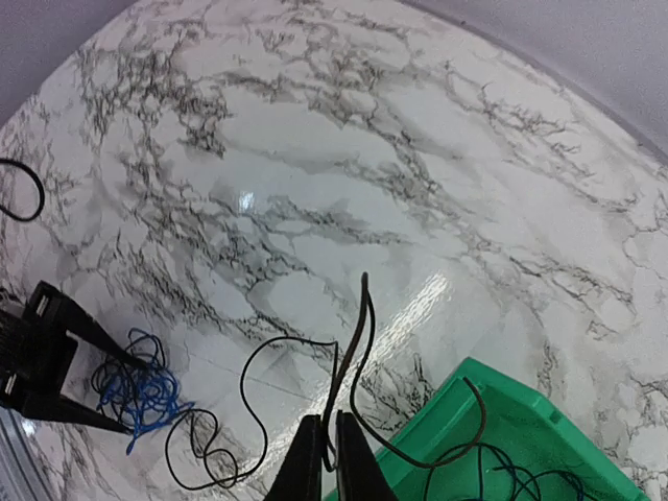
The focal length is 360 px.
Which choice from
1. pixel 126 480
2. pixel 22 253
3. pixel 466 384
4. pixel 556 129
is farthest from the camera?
pixel 22 253

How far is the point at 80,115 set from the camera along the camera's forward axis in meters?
0.43

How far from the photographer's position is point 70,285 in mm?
321

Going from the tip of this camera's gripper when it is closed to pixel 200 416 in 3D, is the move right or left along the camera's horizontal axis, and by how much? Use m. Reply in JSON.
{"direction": "left", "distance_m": 0.100}

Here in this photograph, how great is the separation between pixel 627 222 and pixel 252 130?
379mm

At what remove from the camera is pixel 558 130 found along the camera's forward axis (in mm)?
295

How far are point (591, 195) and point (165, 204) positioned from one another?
0.41m

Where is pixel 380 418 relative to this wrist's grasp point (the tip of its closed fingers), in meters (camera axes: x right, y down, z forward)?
(0.038, 0.069, 0.141)

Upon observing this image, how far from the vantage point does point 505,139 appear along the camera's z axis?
300 mm

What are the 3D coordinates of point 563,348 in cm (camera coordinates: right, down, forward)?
(18.2, 7.7, 22.7)

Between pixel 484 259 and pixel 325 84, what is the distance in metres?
0.24

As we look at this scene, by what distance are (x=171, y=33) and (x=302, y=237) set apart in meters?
0.43

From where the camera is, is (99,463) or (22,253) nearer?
(99,463)

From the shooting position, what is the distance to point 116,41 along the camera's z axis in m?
0.50

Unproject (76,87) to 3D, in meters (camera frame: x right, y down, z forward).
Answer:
(-0.425, -0.274, 0.473)

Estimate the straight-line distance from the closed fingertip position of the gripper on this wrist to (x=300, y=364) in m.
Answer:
0.17

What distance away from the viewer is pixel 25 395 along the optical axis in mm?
173

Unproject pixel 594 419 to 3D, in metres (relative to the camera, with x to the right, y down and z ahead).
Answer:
(0.207, 0.132, 0.201)

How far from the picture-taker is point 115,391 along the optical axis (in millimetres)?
268

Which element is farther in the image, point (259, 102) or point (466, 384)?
point (259, 102)

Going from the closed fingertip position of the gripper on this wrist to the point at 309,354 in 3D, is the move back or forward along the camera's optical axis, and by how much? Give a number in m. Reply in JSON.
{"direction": "forward", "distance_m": 0.166}

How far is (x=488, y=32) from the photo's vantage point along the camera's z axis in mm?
363

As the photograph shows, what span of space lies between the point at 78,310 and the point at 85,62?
21.79 inches

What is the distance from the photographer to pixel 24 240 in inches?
14.27

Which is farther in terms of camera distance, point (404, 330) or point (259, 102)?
point (259, 102)

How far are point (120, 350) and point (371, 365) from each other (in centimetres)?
18.6

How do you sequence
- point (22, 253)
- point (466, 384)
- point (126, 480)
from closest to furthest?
point (466, 384) → point (126, 480) → point (22, 253)
